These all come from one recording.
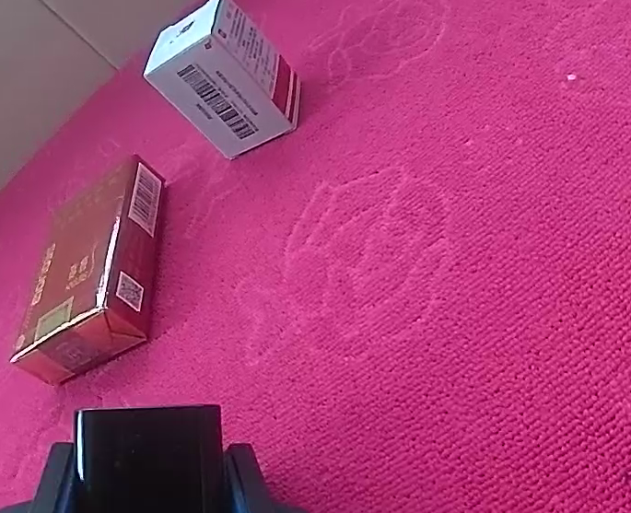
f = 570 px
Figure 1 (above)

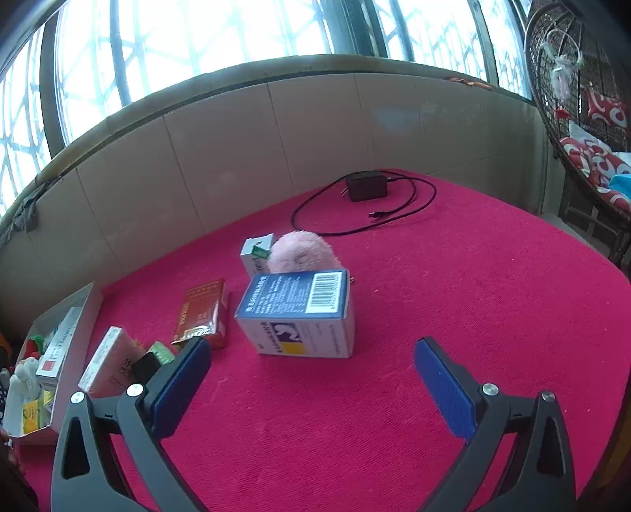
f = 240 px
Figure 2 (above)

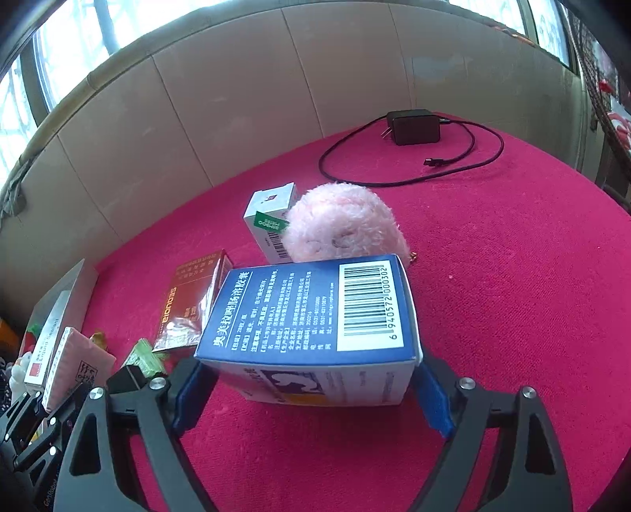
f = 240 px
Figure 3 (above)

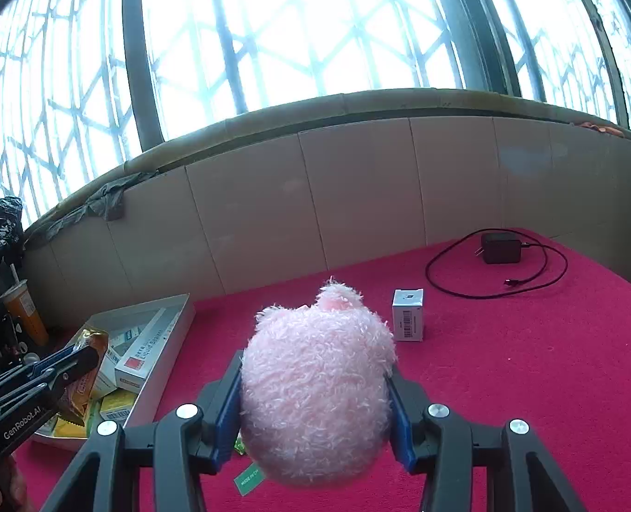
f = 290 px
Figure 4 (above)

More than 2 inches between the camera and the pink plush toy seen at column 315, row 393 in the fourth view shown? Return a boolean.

True

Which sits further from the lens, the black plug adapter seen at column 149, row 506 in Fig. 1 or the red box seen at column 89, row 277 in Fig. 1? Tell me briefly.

The red box, by depth.

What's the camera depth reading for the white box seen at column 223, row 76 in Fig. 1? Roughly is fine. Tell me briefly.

7 inches, roughly.

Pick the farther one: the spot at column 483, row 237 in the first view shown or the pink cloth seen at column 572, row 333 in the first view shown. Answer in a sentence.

My answer is the spot at column 483, row 237 in the first view shown.

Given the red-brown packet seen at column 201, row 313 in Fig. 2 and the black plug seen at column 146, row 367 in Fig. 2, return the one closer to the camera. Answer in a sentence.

The black plug sits closer.

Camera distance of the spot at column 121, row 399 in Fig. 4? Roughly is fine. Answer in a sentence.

It's 10 inches away.

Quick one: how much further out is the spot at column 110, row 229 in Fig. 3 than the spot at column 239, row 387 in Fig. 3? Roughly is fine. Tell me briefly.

Around 8 inches deeper.

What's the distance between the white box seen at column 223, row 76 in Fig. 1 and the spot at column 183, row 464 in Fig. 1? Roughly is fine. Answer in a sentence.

It comes to 5 inches.

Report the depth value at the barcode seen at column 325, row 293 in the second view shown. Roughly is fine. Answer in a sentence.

That's 7 inches.

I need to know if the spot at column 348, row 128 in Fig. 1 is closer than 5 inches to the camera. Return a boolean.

False

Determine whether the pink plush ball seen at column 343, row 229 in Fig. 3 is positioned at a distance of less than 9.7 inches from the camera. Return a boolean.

True

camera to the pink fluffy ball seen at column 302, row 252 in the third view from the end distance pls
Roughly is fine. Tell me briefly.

Somewhere near 8 inches.

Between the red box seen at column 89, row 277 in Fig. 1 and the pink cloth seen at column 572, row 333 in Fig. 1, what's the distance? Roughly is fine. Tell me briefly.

Approximately 6 inches.

